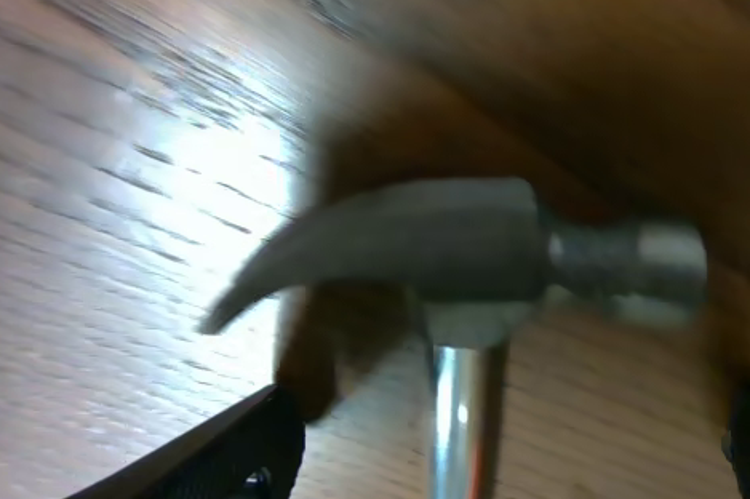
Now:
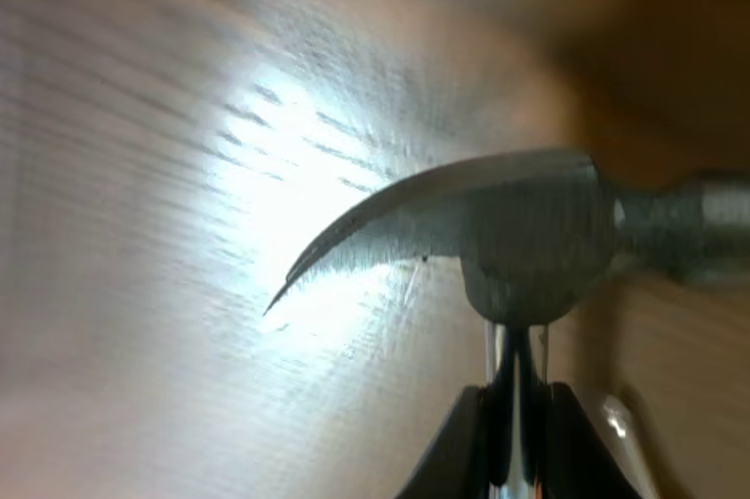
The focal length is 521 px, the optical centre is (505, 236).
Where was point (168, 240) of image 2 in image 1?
[24, 327]
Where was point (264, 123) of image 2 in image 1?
[151, 191]
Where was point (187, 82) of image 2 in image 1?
[45, 133]
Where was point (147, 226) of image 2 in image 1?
out of view
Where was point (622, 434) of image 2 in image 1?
out of view
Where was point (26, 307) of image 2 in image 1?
out of view
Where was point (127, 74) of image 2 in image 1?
out of view
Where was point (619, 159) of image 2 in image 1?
hidden
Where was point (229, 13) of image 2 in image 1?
[100, 48]
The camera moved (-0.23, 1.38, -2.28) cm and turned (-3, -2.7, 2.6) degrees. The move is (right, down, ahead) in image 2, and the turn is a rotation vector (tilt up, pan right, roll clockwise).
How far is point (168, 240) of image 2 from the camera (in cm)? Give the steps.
In image 1: (24, 327)
Lens distortion: small
Without the rotation = (24, 327) rotated by (3, 2.7, -2.6) degrees = (75, 316)
Parallax in x = 75 - 168 = -93 px
Pixels from centre = 75 - 505 = -430 px
Depth = (focal length × move right - pixels from centre × move ahead) / parallax = (521 × (-0.23) - (-430) × (-2.28)) / (-93) = (-119.83 - 980.4) / (-93) = -1100.23 / (-93) = 11.8 cm
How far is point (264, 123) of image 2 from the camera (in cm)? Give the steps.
In image 1: (151, 191)
Lens distortion: small
Without the rotation = (151, 191) rotated by (3, 2.7, -2.6) degrees = (182, 180)
Parallax in x = 182 - 264 = -82 px
Pixels from centre = 182 - 505 = -323 px
Depth = (focal length × move right - pixels from centre × move ahead) / parallax = (521 × (-0.23) - (-323) × (-2.28)) / (-82) = (-119.83 - 736.44) / (-82) = -856.27 / (-82) = 10.4 cm
